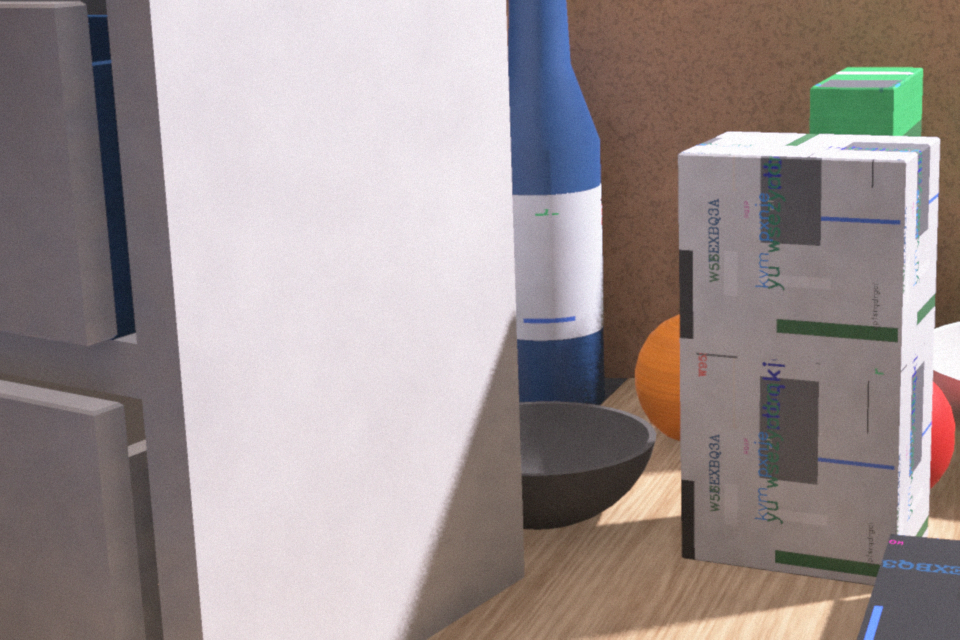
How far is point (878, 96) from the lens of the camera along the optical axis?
0.752m

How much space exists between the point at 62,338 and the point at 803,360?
28.0 cm

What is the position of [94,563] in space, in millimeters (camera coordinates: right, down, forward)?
(-118, 74, 510)

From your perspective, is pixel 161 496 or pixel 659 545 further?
pixel 659 545

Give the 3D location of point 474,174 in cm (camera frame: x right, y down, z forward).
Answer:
(-0.2, -5.2, 60.1)

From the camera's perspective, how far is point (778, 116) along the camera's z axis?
0.876m

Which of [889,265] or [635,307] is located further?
[635,307]

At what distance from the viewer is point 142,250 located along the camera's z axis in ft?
1.588

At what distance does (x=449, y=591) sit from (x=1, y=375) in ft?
0.972

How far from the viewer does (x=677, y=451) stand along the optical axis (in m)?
0.802

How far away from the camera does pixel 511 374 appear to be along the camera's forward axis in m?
0.636

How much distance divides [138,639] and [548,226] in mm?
379

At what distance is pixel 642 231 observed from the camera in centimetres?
90.4

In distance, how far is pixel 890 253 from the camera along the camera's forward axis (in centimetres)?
60.5

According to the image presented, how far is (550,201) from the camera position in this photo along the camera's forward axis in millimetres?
837

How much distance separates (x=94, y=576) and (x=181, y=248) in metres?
0.108

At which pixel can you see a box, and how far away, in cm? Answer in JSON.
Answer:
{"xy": [806, 348], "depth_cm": 62.8}
